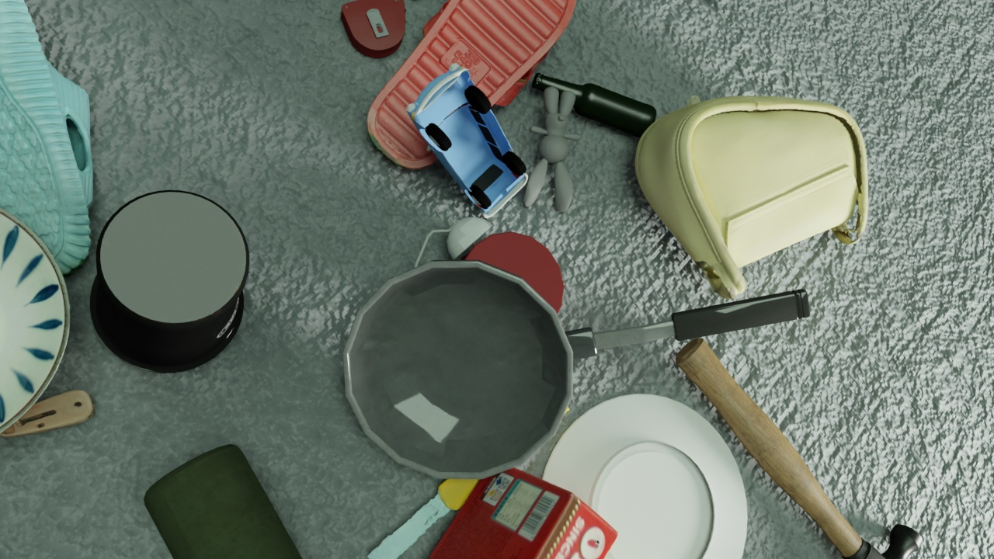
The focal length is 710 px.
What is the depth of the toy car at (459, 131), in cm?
59.0
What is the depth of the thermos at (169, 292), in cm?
46.2
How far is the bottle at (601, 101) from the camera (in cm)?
68.8
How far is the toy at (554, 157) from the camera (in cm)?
65.9
